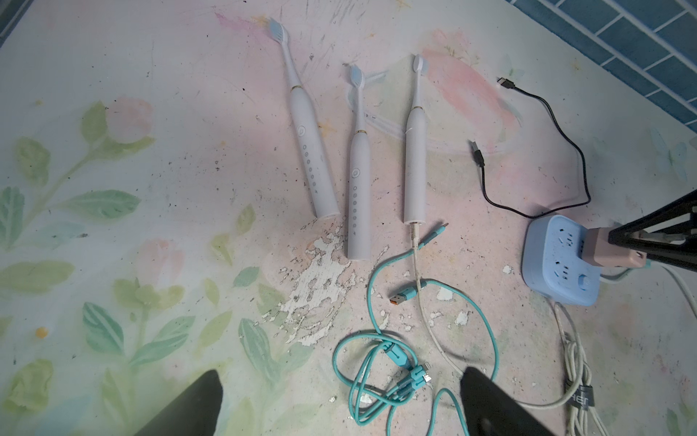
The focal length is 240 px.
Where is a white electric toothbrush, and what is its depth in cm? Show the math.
Position in the image: (415, 161)
Opposite edges: (414, 223), (418, 54)
Size in the image = √((418 − 414)² + (223 − 54)²) = 169 px
Physical size ≈ 20.8 cm
Distance from the camera = focal length × physical size / size in the image = 240 × 20.8 / 169 = 29.5 cm
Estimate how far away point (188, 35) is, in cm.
25.8
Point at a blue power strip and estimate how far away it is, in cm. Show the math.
Position in the image: (557, 274)
Opposite edges: (558, 301), (566, 217)
Size in the image = √((566 − 558)² + (301 − 217)²) = 84 px
Physical size ≈ 10.1 cm
Distance from the camera = focal length × physical size / size in the image = 240 × 10.1 / 84 = 28.9 cm
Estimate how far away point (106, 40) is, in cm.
23.7
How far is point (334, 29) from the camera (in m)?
0.304
